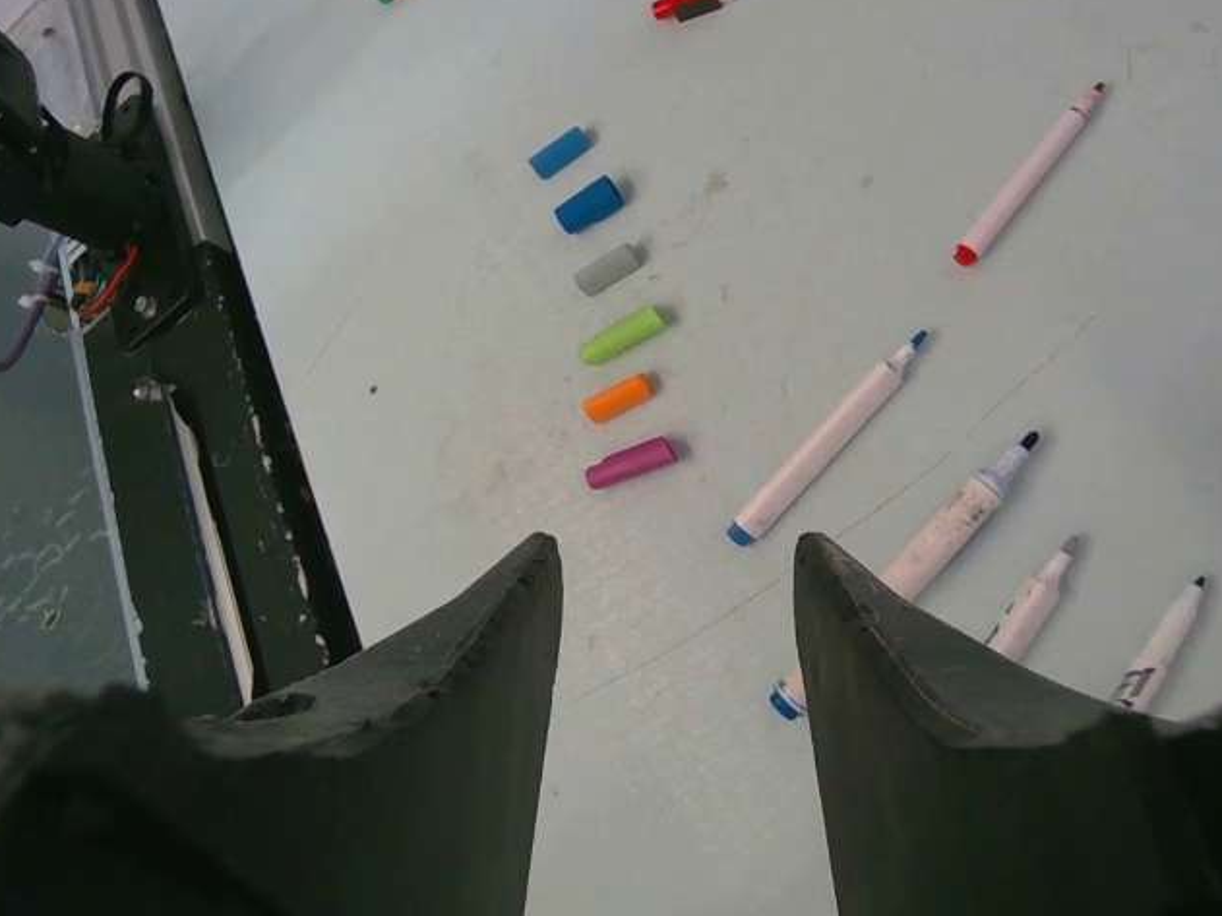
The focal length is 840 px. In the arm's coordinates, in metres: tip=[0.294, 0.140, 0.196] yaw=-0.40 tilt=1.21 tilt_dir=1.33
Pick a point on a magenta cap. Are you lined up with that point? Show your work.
Magenta cap: at (640, 459)
Where the gripper would land if lowered vertically: (874, 628)
Error right in the picture ≈ -0.093 m
Error up in the picture ≈ 0.075 m
Picture right, in the arm's axes = (cos(yaw), sin(yaw)) = (cos(-0.40), sin(-0.40)) = (0.921, -0.389)
Picture up, in the arm's axes = (-sin(yaw), cos(yaw)) = (0.389, 0.921)
Move = error right * picture right + error up * picture up = -0.093 * (0.921, -0.389) + 0.075 * (0.389, 0.921) = (-0.056, 0.105) m
Goal = tip + move = (0.294, 0.140) + (-0.056, 0.105) = (0.238, 0.245) m
Length of the move = sqrt((-0.056)^2 + 0.105^2) = 0.119 m
Lined up (within 0.02 m)? 0.119 >= 0.02, so no
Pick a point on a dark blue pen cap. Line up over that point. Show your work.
Dark blue pen cap: at (589, 208)
Where the gripper would land if lowered vertically: (874, 628)
Error right in the picture ≈ -0.119 m
Error up in the picture ≈ 0.202 m
Picture right, in the arm's axes = (cos(yaw), sin(yaw)) = (cos(-0.40), sin(-0.40)) = (0.921, -0.389)
Picture up, in the arm's axes = (-sin(yaw), cos(yaw)) = (0.389, 0.921)
Move = error right * picture right + error up * picture up = -0.119 * (0.921, -0.389) + 0.202 * (0.389, 0.921) = (-0.031, 0.232) m
Goal = tip + move = (0.294, 0.140) + (-0.031, 0.232) = (0.263, 0.372) m
Length of the move = sqrt((-0.031)^2 + 0.232^2) = 0.234 m
Already lined up (within 0.02 m)? 0.234 >= 0.02, so no
